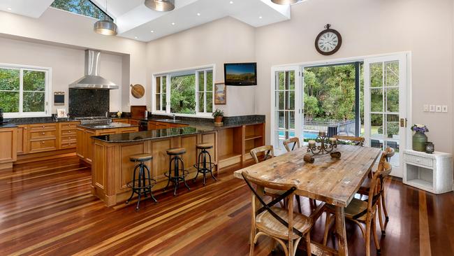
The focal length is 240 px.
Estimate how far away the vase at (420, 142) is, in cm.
390.0
